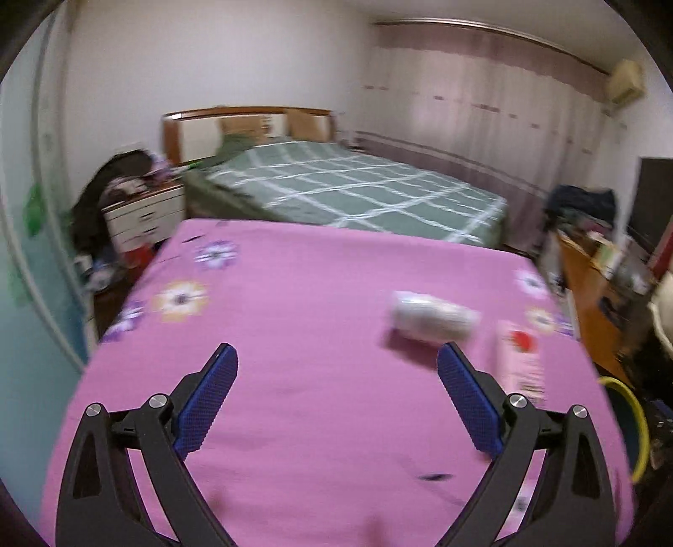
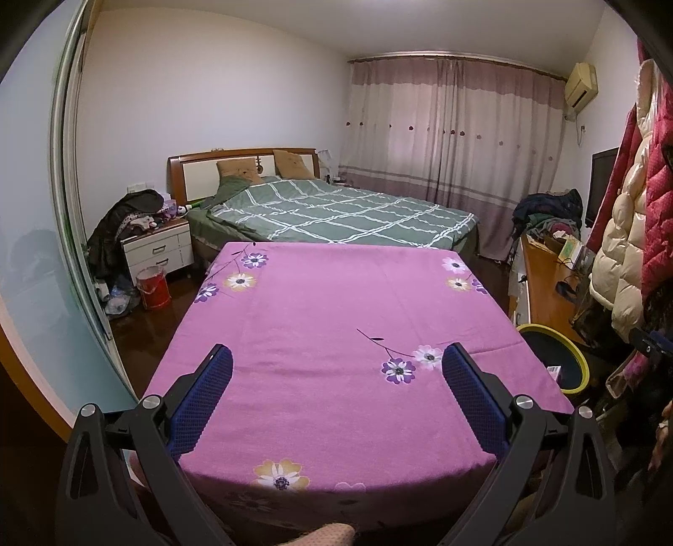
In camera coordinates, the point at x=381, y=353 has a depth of 36.3 cm.
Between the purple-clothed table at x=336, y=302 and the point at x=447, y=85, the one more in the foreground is the purple-clothed table at x=336, y=302.
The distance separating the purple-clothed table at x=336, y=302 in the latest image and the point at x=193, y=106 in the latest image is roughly 247.4 cm.
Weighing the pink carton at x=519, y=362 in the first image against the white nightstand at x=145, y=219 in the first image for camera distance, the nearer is the pink carton.
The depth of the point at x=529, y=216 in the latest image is 186.9 cm.
